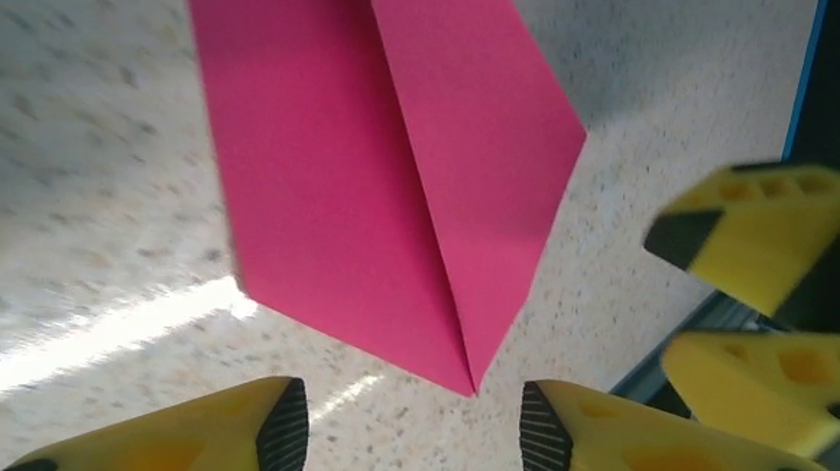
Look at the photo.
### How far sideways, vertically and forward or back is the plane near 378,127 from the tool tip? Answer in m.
left: 0.012 m, up: 0.014 m, forward: 0.094 m

